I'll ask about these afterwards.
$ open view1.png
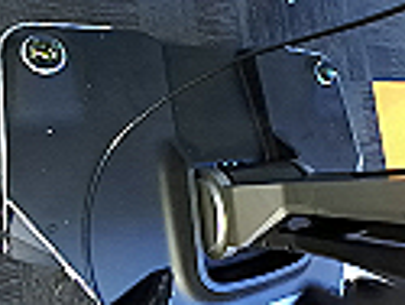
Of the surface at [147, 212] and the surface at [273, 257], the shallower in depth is the surface at [147, 212].
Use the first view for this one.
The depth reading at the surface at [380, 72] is 1.220 meters.
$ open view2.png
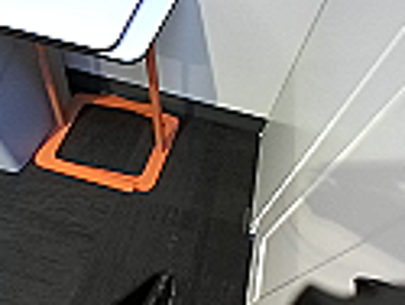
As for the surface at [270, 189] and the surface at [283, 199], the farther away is the surface at [270, 189].
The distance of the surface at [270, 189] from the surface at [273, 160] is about 0.122 meters.
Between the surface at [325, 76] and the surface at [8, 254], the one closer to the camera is the surface at [325, 76].
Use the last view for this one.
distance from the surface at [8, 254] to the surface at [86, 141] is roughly 0.499 meters
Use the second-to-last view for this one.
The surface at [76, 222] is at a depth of 0.371 meters.
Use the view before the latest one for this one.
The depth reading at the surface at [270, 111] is 0.552 meters.
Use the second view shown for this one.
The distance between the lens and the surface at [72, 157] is 1.180 meters.
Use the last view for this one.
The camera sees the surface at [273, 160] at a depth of 1.092 meters.
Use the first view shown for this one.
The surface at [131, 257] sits 0.386 meters from the camera.
